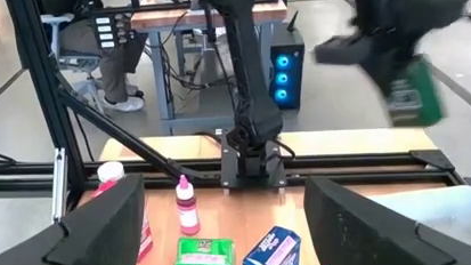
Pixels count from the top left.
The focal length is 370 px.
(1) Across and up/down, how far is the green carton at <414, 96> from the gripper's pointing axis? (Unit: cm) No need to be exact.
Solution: 24 cm right, then 6 cm down.
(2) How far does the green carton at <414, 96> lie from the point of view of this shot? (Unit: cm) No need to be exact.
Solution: About 42 cm.
